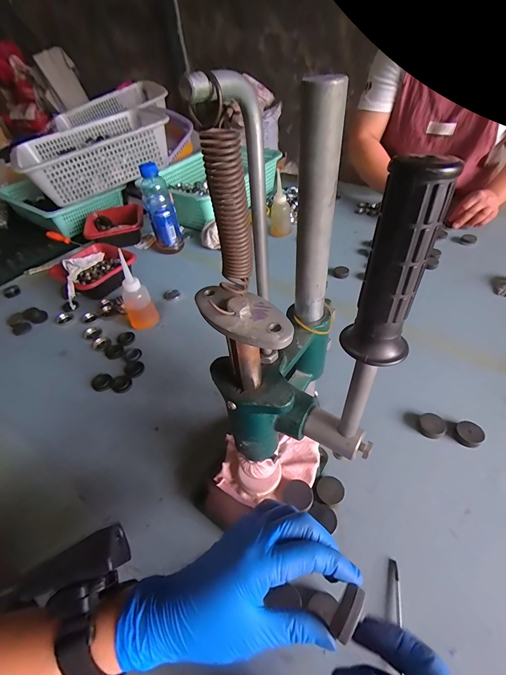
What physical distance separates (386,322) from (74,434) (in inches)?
19.32

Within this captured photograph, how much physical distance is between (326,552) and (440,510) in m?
0.225

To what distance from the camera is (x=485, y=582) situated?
0.315 m

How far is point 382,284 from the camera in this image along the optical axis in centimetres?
15.7

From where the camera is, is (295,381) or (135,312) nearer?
(295,381)

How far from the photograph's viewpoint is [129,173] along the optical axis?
2.956 ft

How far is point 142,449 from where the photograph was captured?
45.1 centimetres

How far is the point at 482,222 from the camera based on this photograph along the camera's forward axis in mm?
785

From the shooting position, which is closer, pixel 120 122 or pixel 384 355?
pixel 384 355

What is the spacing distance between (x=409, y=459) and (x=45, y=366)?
633mm

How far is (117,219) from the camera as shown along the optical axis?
36.94 inches

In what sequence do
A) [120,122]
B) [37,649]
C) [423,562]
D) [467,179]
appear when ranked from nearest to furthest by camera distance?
[37,649], [423,562], [467,179], [120,122]

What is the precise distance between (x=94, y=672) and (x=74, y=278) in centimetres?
64.9

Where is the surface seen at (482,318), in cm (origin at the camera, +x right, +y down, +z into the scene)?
(43.0, -3.5, 58.3)

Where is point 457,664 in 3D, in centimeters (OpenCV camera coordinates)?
(18.1, 28.9, 27.6)

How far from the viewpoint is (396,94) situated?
833 millimetres

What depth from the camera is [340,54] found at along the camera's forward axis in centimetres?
181.9

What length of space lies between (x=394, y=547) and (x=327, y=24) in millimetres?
2447

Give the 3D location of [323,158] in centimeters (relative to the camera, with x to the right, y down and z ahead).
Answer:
(4.6, -11.7, 20.4)

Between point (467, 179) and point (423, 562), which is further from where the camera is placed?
point (467, 179)

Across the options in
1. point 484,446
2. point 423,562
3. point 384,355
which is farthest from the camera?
point 484,446

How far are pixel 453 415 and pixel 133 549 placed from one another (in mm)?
457

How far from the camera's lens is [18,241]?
95.6 cm
